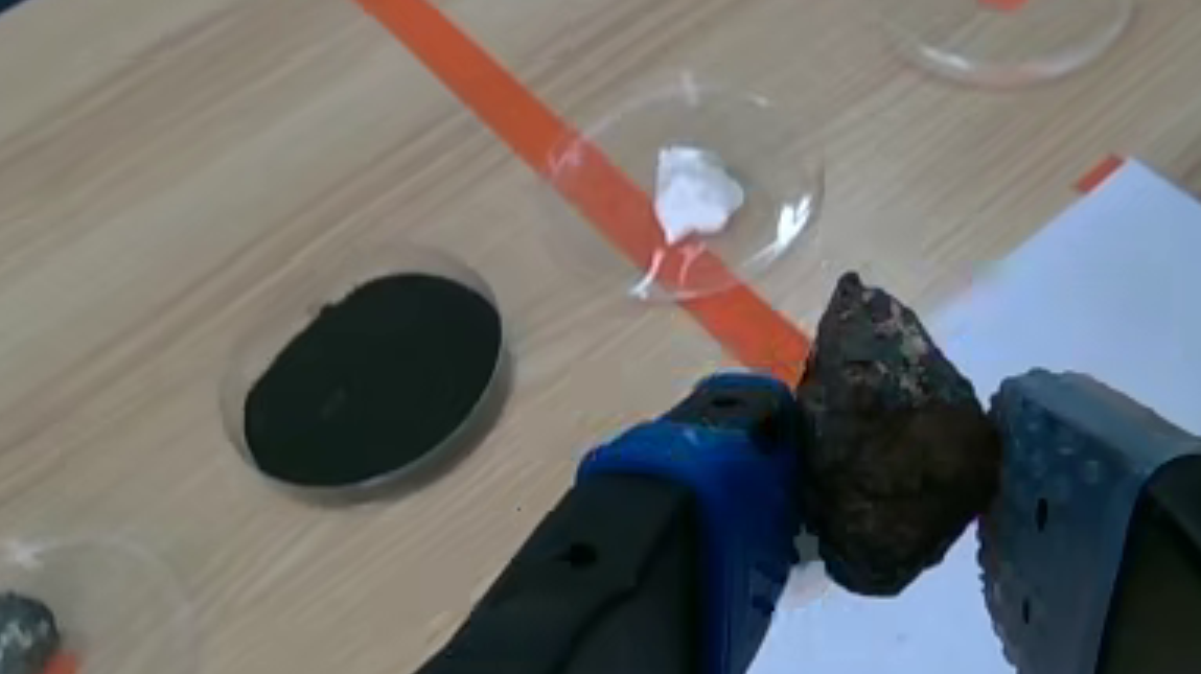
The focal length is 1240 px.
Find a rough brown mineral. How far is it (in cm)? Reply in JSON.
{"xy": [901, 449], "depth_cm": 12.4}
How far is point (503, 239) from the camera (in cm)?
39.2
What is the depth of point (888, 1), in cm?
42.7
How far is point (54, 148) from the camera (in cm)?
43.6
